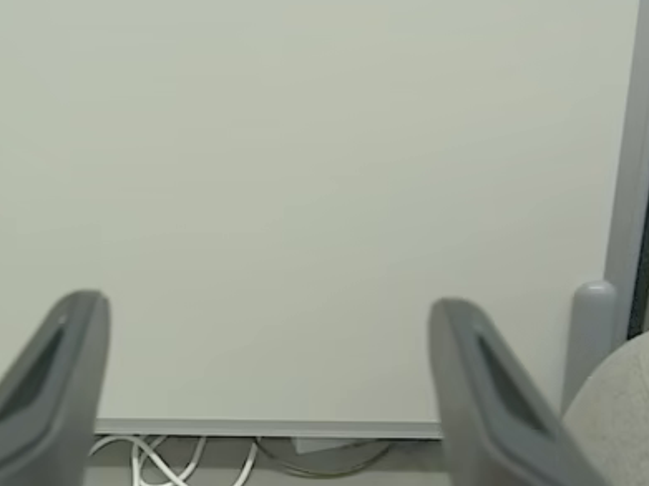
I'm trying to tell which is farther from the camera, the spot at pixel <224, 27> or the spot at pixel <336, 450>. The spot at pixel <336, 450>
Which of the spot at pixel <478, 383> or the spot at pixel <452, 206> is the shorter distance from the camera? The spot at pixel <478, 383>
Depth to the spot at pixel <248, 100>, please. Use cm. 70.6 centimetres
Does the spot at pixel <425, 218> fall at a range of less than 40 centimetres from the camera? (yes/no) No
Please report the distance between the lens and the spot at pixel <98, 15>. Use cm. 68.2 centimetres
